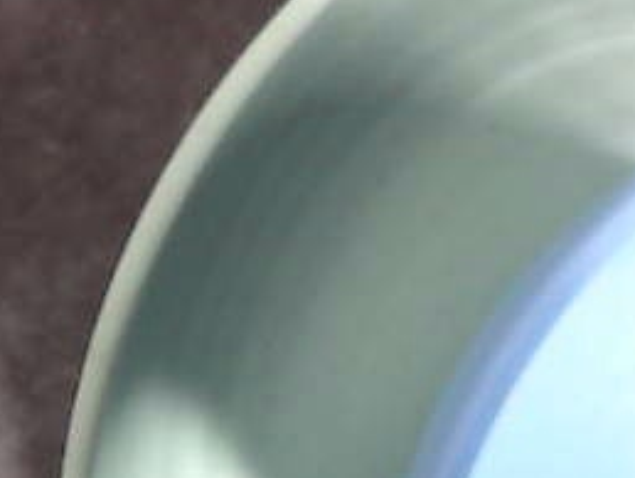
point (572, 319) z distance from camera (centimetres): 15.4
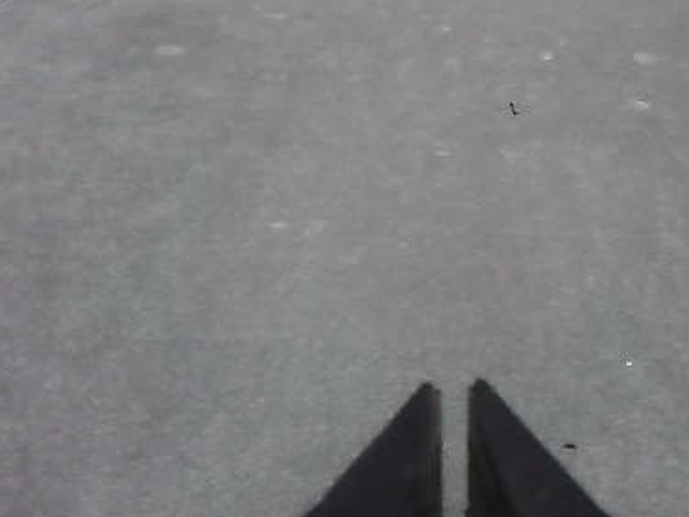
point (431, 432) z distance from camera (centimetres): 10.7
